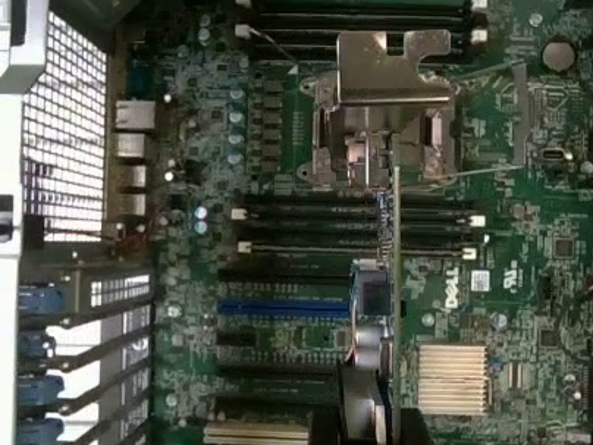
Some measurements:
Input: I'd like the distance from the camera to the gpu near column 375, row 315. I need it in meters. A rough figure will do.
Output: 0.14 meters.
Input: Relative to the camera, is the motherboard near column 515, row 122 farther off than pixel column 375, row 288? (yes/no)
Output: Yes.
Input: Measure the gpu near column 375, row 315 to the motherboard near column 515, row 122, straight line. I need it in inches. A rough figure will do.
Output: 10 inches.
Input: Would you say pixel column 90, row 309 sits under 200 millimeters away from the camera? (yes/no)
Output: No.
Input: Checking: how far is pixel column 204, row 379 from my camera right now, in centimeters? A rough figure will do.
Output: 38 centimeters.
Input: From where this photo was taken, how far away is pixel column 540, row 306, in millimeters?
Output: 357 millimeters.
